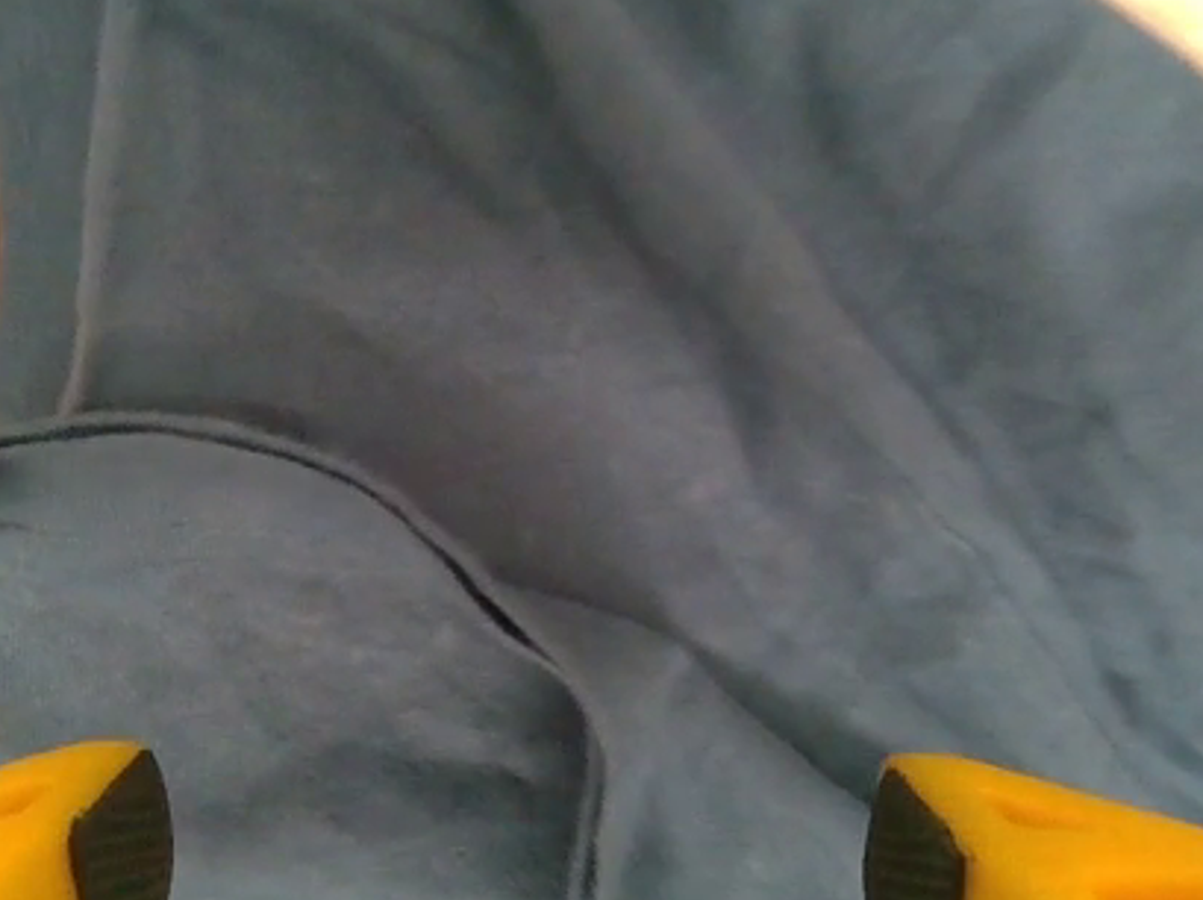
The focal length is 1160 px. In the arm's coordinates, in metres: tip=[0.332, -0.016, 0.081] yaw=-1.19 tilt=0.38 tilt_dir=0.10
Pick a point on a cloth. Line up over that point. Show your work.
Cloth: pixel (639, 339)
Where the gripper would land: (468, 611)
Offset right in the picture ≈ 0.024 m
Offset up in the picture ≈ 0.035 m
Picture right, in the arm's axes = (cos(yaw), sin(yaw)) = (cos(-1.19), sin(-1.19)) = (0.372, -0.928)
Picture up, in the arm's axes = (-sin(yaw), cos(yaw)) = (0.928, 0.372)
Move = offset right * picture right + offset up * picture up = 0.024 * (0.372, -0.928) + 0.035 * (0.928, 0.372) = (0.041, -0.009) m
New position = tip + move = (0.332, -0.016) + (0.041, -0.009) = (0.373, -0.025) m
Distance to move = sqrt(0.041^2 + (-0.009)^2) = 0.042 m
Lined up before the move (within 0.02 m)? 0.042 >= 0.02, so no
